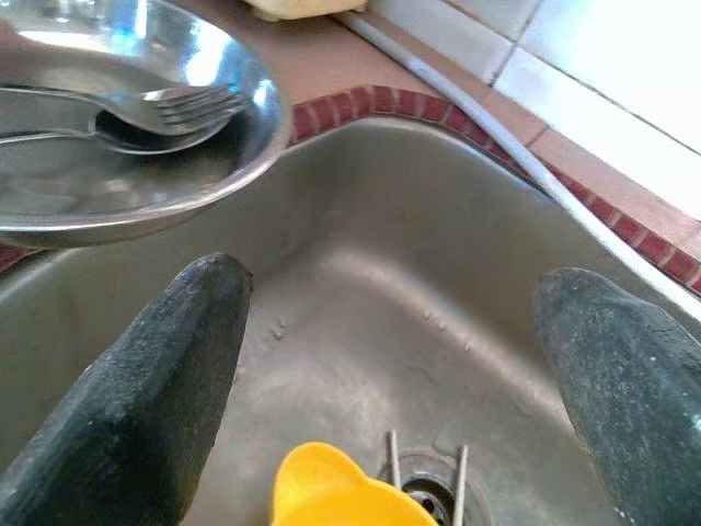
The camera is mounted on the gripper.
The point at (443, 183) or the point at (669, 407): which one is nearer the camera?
The point at (669, 407).
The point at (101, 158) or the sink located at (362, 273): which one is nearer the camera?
The point at (101, 158).
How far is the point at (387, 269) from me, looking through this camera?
14.7 in.
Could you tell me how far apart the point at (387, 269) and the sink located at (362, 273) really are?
0.8 in.
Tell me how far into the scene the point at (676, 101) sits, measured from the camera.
11.8 in.
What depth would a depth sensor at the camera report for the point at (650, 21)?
11.3 in.
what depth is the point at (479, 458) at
12.8 in.
